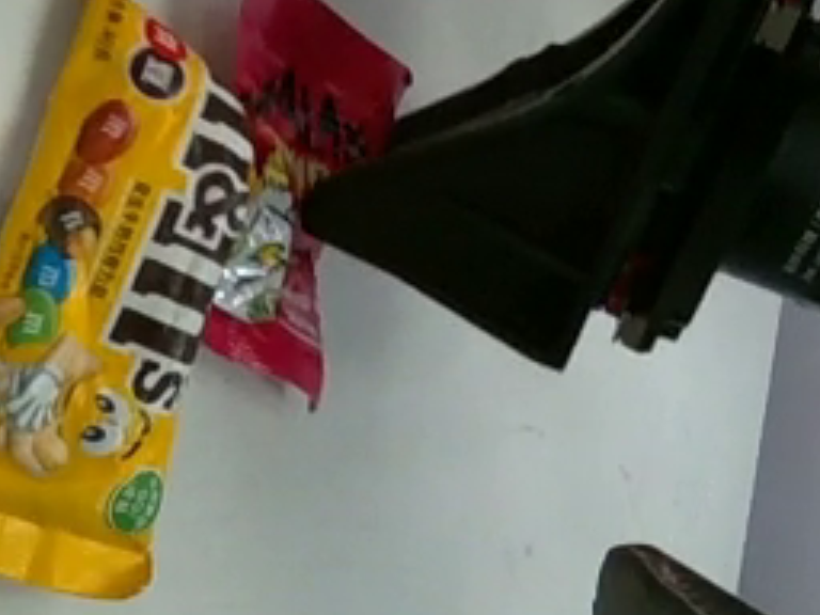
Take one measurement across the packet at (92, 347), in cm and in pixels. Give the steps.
Physical size ≈ 11.6 cm
Edge pixels: (0, 572), (206, 69)
Size in the image = √((206 - 0)² + (572 - 69)²) = 544 px
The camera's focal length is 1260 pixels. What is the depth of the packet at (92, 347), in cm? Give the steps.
Depth = focal length × physical size / size in the image = 1260 × 11.6 / 544 = 26.9 cm
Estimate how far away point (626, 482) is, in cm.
60.0
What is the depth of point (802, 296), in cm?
30.2
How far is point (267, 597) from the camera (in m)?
0.371
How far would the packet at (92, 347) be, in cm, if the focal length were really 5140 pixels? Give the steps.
Depth = focal length × physical size / size in the image = 5140 × 11.6 / 544 = 109.6 cm
